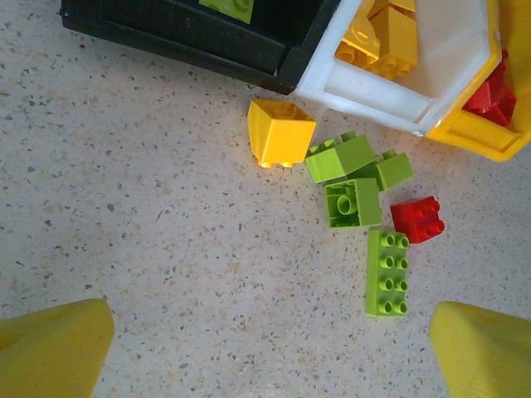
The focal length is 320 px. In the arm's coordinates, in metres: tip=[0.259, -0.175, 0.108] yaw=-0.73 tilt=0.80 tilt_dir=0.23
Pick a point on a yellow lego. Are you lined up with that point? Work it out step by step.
Yellow lego: pixel (280, 133)
Going straight down, the gripper lands at: (179, 284)
Gap right in the image ≈ 0.047 m
Gap up in the image ≈ 0.087 m
Image right, in the arm's axes = (cos(yaw), sin(yaw)) = (cos(-0.73), sin(-0.73)) = (0.745, -0.667)
Image up, in the arm's axes = (-sin(yaw), cos(yaw)) = (0.667, 0.745)
Move = gap right * image right + gap up * image up = 0.047 * (0.745, -0.667) + 0.087 * (0.667, 0.745) = (0.093, 0.033) m
Goal = tip + move = (0.259, -0.175) + (0.093, 0.033) = (0.352, -0.142) m
Distance to move = sqrt(0.093^2 + 0.033^2) = 0.099 m
Lined up (within 0.02 m)? 0.099 >= 0.02, so no
